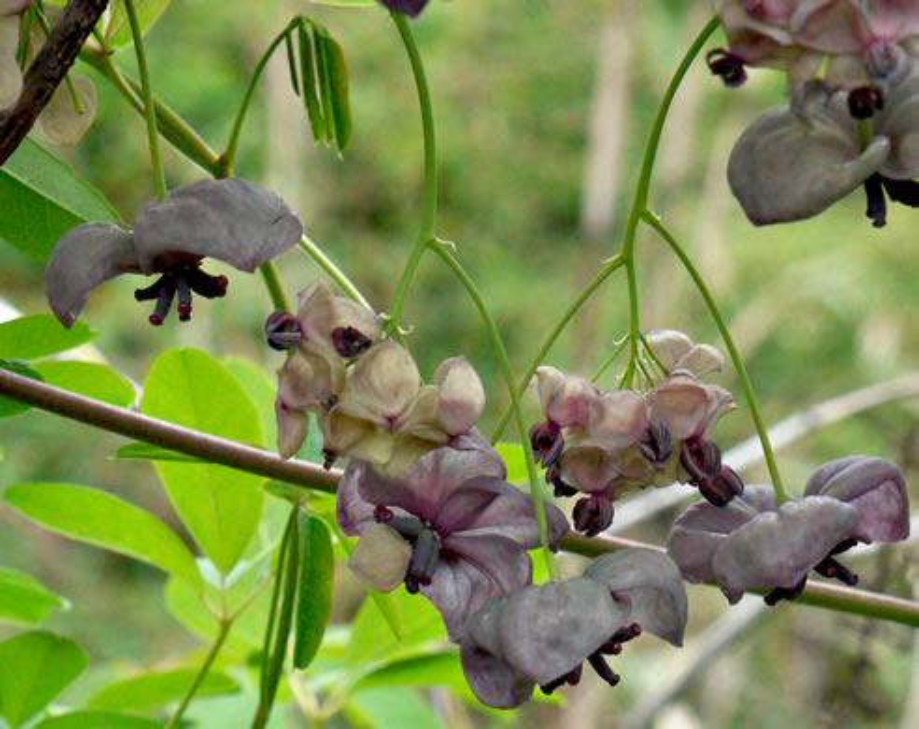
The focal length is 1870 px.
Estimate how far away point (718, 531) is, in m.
0.206
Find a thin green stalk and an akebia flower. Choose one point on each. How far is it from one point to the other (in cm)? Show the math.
Thin green stalk: pixel (514, 399), depth ≈ 20.6 cm
Akebia flower: pixel (172, 247), depth ≈ 19.1 cm
Offset in the image plane ≈ 3.9 cm
Depth offset = 20.6 − 19.1 = 1.5 cm
Total distance = √(offset in the image plane² + depth offset²) = √(3.9² + 1.5²) = 4.2 cm
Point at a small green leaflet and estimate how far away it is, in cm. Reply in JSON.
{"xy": [320, 81], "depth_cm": 24.8}
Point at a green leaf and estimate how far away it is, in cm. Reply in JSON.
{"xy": [208, 485], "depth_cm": 30.6}
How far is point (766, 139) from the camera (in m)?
0.186
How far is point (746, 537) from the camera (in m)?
0.199
